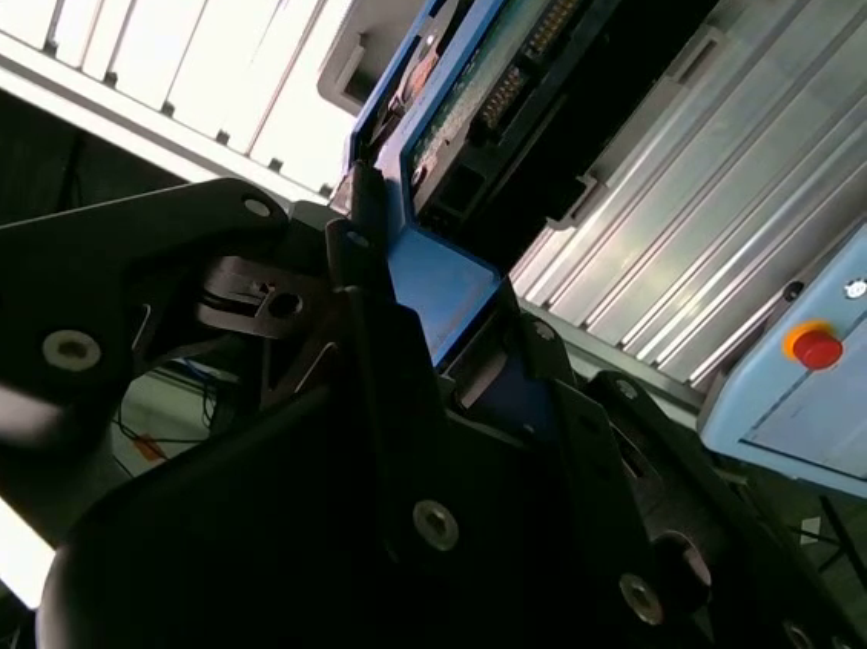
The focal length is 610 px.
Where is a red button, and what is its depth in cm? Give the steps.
Location: (817, 349)
Edge pixels: (802, 334), (833, 364)
Size in pixels = √((833 − 802)² + (364 − 334)²) = 43 px
Real size ≈ 3.0 cm
Distance from the camera = focal length × real size ÷ size in pixels = 610 × 3.0 ÷ 43 = 42.6 cm
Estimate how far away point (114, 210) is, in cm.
9.4
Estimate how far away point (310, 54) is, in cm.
38.7
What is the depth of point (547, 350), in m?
0.12
